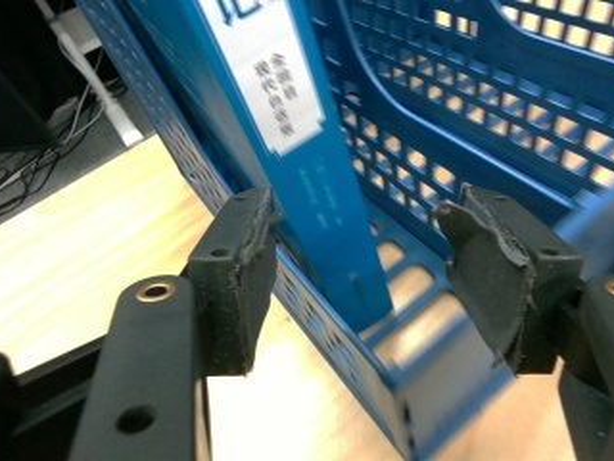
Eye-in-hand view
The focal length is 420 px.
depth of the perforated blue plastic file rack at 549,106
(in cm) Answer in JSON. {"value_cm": 21.1}
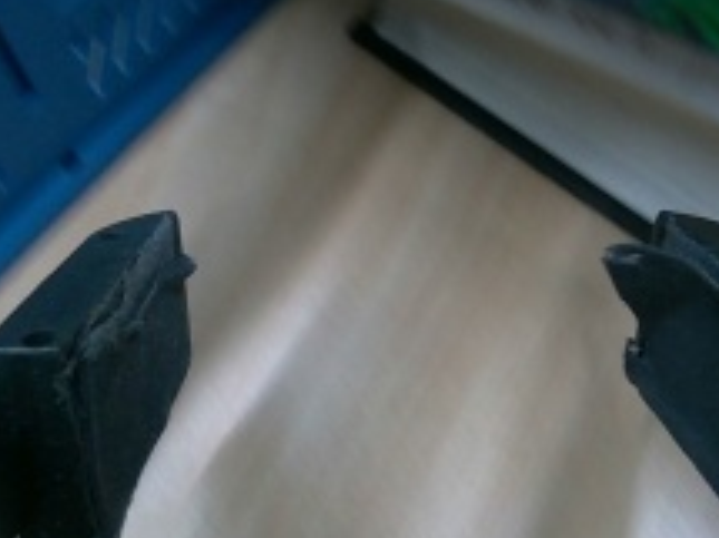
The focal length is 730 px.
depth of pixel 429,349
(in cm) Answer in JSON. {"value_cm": 12.0}
